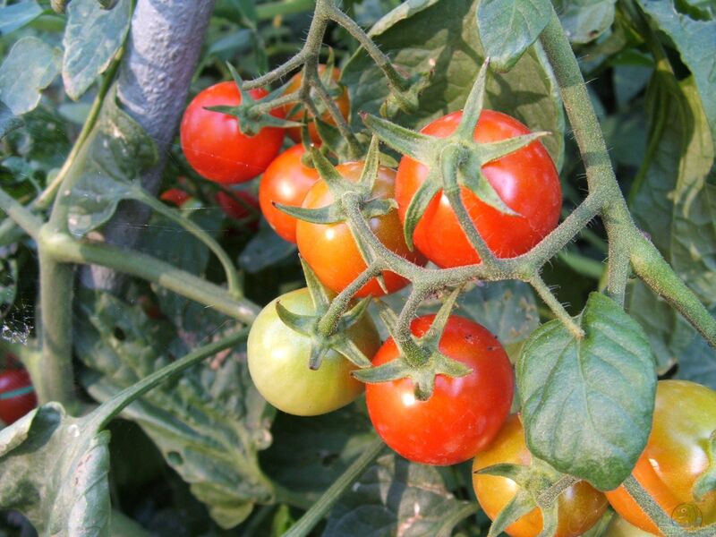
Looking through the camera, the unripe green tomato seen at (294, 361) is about 21.9 centimeters away.
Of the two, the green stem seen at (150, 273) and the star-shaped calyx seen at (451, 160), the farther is the green stem.
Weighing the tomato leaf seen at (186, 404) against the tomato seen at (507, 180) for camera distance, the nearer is the tomato.
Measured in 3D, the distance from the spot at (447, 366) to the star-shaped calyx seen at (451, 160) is 3.9 centimeters.
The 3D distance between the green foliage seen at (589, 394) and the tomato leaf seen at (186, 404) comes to 13.7 centimeters.
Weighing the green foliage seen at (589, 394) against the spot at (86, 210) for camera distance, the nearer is the green foliage seen at (589, 394).
